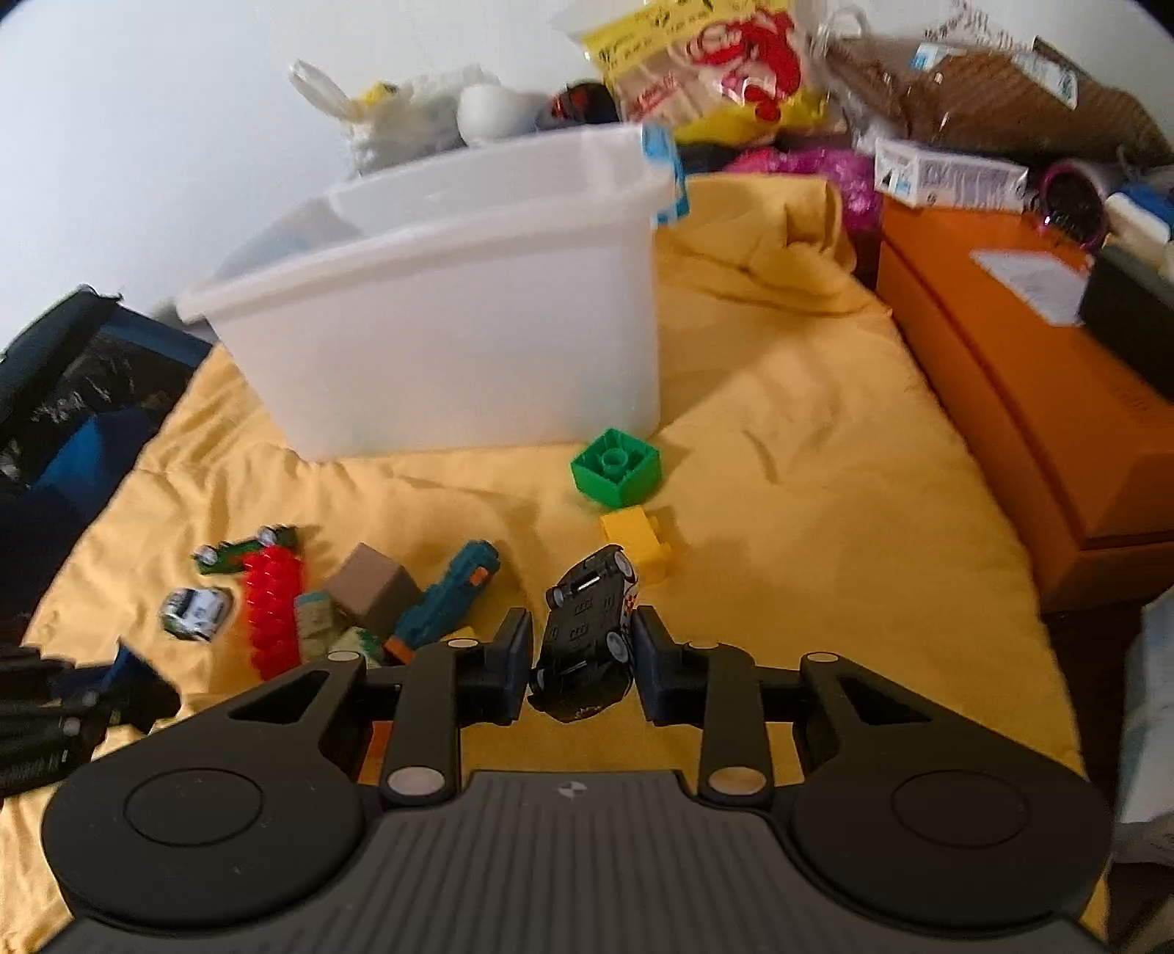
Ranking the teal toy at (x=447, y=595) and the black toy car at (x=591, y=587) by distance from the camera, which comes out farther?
the teal toy

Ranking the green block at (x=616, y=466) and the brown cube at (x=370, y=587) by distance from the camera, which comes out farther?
the green block

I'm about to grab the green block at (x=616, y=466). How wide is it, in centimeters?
about 4.0 centimeters

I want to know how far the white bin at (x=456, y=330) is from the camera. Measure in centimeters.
about 24.6 centimeters

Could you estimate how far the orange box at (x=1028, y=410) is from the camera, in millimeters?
about 194 millimeters

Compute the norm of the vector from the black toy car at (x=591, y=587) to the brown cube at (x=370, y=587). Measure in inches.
about 4.9 inches

